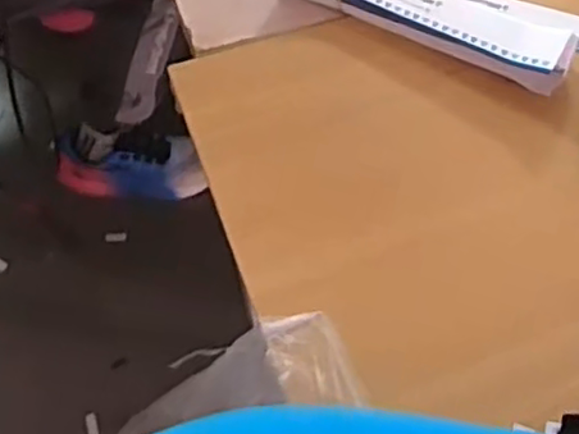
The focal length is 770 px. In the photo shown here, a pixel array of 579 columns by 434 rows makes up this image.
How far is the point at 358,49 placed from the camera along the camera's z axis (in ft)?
1.787

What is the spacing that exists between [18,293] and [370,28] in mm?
913

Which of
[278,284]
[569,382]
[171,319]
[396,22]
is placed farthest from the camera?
[171,319]

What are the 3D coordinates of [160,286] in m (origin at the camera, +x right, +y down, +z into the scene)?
(-0.203, 0.110, 1.268)

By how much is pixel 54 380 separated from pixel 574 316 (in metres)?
0.983

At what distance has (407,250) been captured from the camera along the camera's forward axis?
482 millimetres

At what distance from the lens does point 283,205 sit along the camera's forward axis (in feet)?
1.619

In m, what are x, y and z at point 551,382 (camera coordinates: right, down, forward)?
(0.152, 0.096, 0.437)

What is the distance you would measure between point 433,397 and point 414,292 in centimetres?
6.5

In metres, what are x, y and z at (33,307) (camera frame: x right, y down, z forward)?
(-0.401, 0.143, 1.283)

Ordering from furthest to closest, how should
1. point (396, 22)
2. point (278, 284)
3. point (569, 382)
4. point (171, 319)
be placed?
point (171, 319) → point (396, 22) → point (278, 284) → point (569, 382)

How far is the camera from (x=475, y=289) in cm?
46.5

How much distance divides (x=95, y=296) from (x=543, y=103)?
0.929 metres

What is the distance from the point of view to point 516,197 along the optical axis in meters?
0.482

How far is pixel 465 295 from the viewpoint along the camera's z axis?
465 mm

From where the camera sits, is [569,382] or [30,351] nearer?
[569,382]

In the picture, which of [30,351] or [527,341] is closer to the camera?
[527,341]

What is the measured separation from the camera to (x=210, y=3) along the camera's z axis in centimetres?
57.8

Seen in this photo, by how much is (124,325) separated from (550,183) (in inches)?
35.71

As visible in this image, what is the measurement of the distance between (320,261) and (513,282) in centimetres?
12.0

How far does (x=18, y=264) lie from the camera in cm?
130.6

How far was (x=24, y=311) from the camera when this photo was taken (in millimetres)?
1283

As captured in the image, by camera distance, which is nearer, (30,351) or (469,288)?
(469,288)
